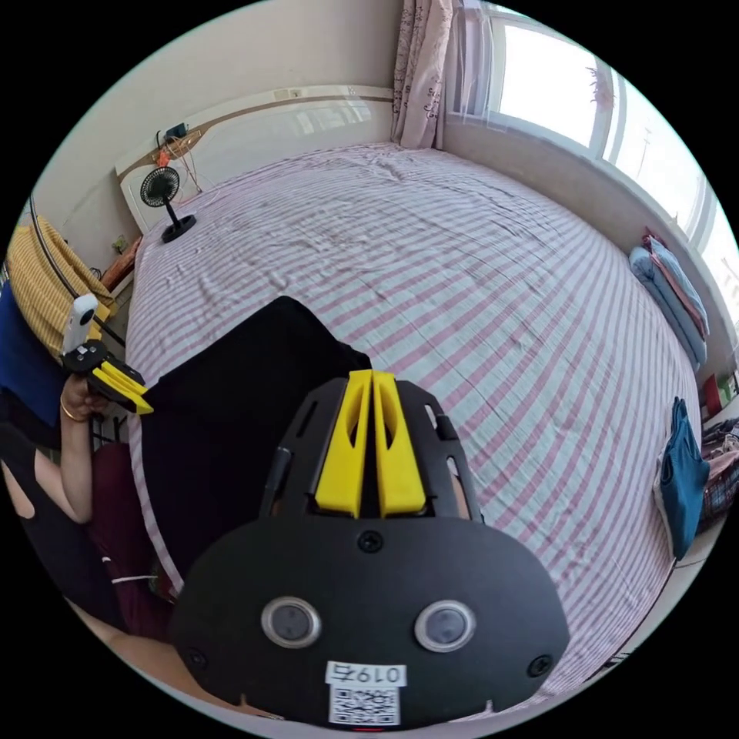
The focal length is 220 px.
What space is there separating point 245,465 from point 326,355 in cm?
22.3

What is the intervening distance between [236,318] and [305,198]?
771mm

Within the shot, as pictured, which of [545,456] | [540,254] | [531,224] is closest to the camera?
[545,456]

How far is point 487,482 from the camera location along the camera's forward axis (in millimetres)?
289

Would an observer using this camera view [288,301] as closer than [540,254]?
Yes

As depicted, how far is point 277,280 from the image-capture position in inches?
20.11

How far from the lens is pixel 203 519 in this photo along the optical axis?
242 mm

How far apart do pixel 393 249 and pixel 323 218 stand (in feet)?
1.156

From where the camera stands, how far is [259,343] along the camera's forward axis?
0.383 m

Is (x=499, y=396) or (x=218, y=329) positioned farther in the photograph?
(x=218, y=329)

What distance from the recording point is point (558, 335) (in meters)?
0.416

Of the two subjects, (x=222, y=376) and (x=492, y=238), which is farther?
(x=492, y=238)

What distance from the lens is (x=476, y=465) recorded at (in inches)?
11.89

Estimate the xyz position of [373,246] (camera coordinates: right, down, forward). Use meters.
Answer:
(0.000, -0.385, 0.573)

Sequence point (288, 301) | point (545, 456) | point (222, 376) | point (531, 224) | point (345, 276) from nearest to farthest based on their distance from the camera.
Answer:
1. point (545, 456)
2. point (222, 376)
3. point (288, 301)
4. point (345, 276)
5. point (531, 224)

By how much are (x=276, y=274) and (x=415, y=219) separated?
1.717ft

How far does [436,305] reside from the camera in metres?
0.453

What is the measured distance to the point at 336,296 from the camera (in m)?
0.469

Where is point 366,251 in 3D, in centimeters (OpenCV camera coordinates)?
(-2.2, -36.2, 56.3)

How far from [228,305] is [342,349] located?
0.381m

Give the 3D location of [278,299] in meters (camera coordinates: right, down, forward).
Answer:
(-0.214, -0.174, 0.442)

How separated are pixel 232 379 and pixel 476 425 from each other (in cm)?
43.5

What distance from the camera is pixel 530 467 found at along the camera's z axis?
0.958 ft
